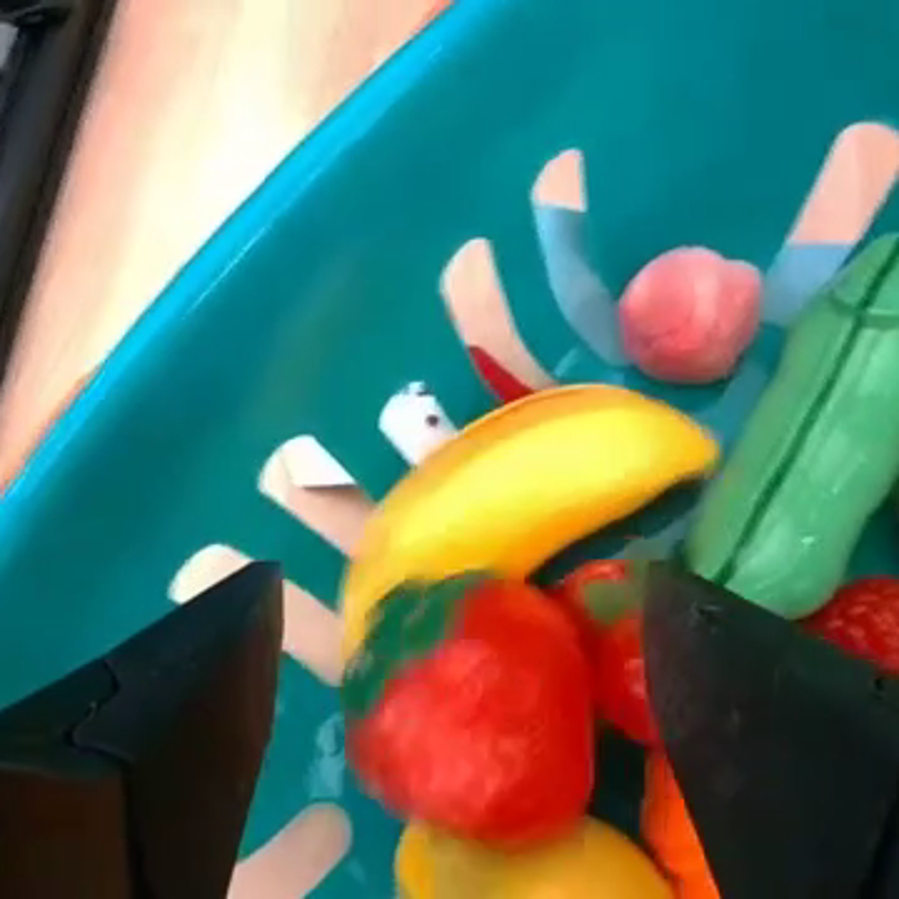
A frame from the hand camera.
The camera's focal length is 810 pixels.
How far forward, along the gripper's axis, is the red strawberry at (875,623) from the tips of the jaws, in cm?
4.2 cm

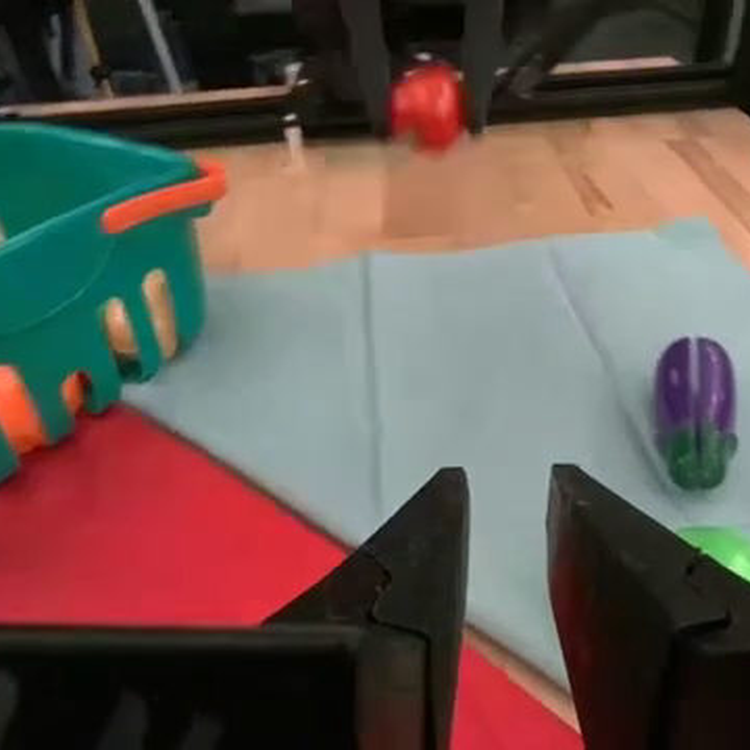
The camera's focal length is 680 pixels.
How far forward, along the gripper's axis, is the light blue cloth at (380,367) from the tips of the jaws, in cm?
21.7 cm

